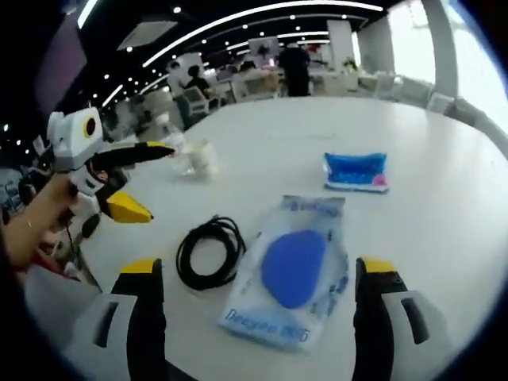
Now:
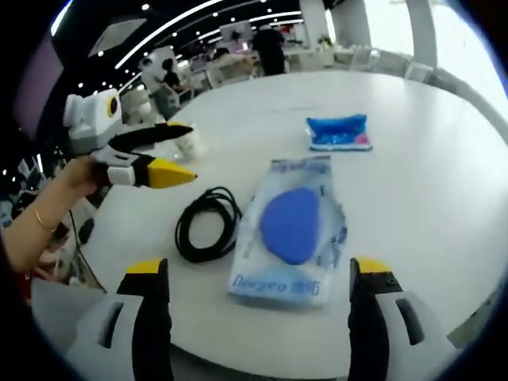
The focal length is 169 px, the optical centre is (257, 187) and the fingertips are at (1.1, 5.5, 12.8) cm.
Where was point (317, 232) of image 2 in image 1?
[317, 279]
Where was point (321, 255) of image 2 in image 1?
[317, 303]
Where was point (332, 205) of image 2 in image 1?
[337, 253]
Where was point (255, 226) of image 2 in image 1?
[257, 265]
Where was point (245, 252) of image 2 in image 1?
[242, 289]
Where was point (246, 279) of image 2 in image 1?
[239, 314]
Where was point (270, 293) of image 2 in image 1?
[260, 333]
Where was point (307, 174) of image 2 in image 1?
[317, 215]
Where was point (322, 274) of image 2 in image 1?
[314, 322]
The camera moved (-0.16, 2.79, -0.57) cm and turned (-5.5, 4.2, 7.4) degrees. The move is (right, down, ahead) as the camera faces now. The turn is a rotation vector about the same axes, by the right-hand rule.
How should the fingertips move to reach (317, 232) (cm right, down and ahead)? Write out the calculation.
Same point in image 1: (317, 279)
Lens distortion: too large to triangulate
Estimated depth ~ 18.0 cm
Right of the camera ~ 7.0 cm
Down from the camera ~ 5.3 cm
Offset = (right, down, depth) - fingertips = (7.0, 5.3, 18.0) - (1.1, 5.5, 12.8) = (5.9, -0.2, 5.2) cm
Is that point where the fingertips would close? no
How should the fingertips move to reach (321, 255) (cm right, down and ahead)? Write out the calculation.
Same point in image 1: (317, 303)
Lens distortion: too large to triangulate
Estimated depth ~ 16.1 cm
Right of the camera ~ 6.9 cm
Down from the camera ~ 7.4 cm
Offset = (right, down, depth) - fingertips = (6.9, 7.4, 16.1) - (1.1, 5.5, 12.8) = (5.8, 1.9, 3.3) cm
Is that point where the fingertips would close? no
